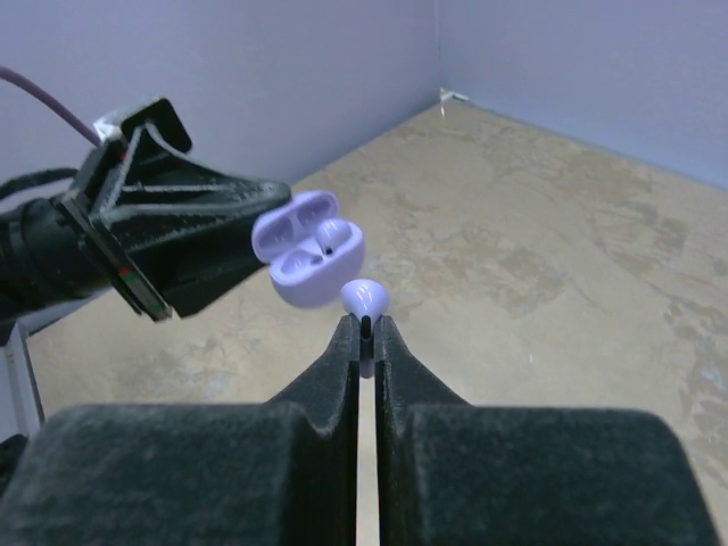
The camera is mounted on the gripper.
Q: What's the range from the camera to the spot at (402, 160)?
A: 65.2 centimeters or so.
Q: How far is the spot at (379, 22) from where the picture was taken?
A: 66.5 centimeters, roughly.
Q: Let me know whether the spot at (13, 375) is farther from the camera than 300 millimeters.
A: yes
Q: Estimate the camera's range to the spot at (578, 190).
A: Its depth is about 54.2 centimeters.
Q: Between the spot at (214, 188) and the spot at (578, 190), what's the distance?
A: They're about 46.6 centimeters apart.
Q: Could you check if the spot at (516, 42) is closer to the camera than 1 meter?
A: yes
